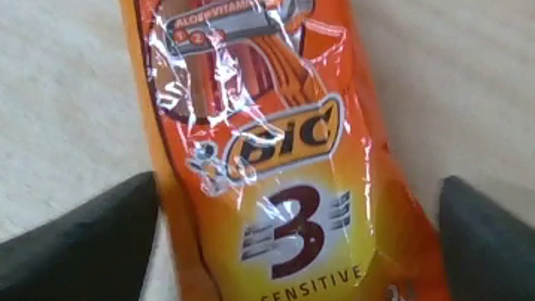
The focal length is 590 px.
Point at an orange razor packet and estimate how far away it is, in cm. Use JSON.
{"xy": [309, 265], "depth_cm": 13.0}
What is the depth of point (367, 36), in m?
0.18
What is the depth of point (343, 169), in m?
0.14
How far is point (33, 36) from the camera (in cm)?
18.7
